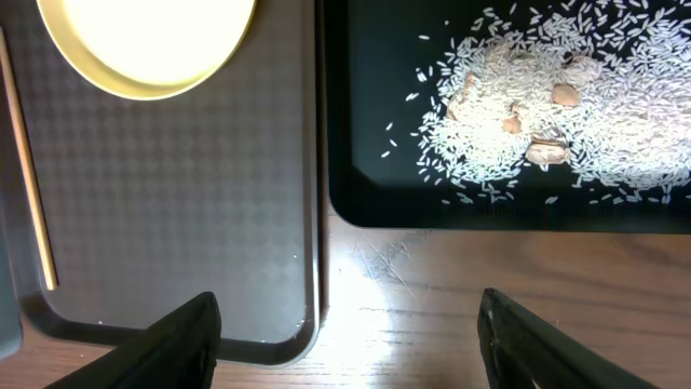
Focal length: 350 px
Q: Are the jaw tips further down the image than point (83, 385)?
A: no
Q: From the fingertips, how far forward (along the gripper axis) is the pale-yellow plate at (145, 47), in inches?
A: 9.0 in
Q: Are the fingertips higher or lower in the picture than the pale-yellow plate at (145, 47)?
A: lower
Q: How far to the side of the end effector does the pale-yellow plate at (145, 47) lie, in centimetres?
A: left: 16.0 cm
